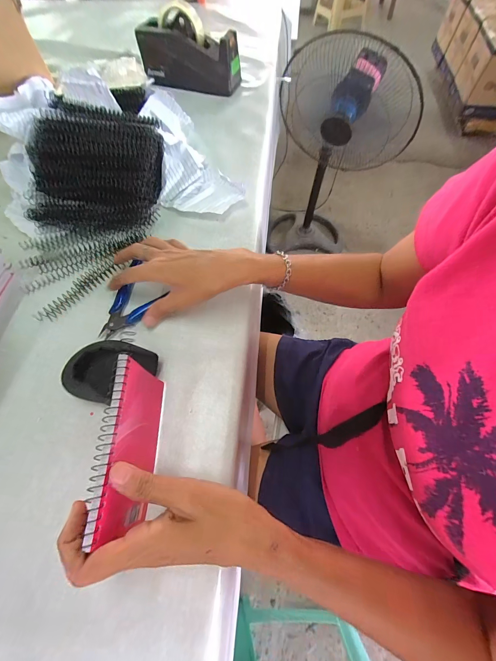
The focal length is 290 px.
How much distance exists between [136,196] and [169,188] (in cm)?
6.4

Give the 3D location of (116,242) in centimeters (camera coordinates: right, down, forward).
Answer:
(-18.2, -12.3, 39.2)

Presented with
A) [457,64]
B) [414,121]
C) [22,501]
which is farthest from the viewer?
[457,64]

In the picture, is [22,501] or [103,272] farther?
[103,272]

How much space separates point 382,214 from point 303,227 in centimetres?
41.9

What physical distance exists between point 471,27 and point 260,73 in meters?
1.544

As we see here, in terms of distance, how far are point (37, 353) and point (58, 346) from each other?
0.95 inches

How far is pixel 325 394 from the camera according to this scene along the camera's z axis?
0.430 metres

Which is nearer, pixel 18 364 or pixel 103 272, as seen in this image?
pixel 18 364

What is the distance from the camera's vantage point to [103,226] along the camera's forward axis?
1.292 feet

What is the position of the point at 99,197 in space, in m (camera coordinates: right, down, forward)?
(-0.207, -0.187, 0.391)

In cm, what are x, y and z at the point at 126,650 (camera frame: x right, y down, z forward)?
(-9.1, 23.6, 22.8)

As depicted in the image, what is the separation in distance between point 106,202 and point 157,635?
45.7 centimetres

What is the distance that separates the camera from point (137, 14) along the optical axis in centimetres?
83.8

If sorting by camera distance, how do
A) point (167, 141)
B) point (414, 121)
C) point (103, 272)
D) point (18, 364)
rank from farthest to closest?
point (414, 121) → point (167, 141) → point (103, 272) → point (18, 364)

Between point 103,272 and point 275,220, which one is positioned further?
point 275,220

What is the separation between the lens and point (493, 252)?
0.198 metres

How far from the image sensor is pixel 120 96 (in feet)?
1.710

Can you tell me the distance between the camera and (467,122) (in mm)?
1490

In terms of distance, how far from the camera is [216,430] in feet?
0.979

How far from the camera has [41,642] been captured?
229 mm

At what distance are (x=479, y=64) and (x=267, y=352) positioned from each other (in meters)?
1.798

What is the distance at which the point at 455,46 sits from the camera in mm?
1450
